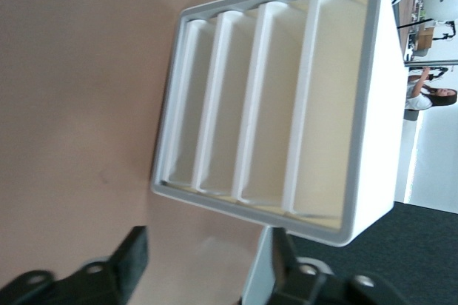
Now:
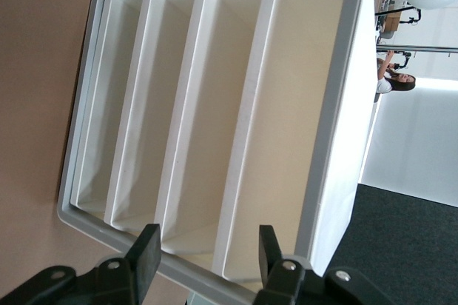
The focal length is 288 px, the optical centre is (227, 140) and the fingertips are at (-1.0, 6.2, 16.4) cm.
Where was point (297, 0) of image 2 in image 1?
[334, 14]
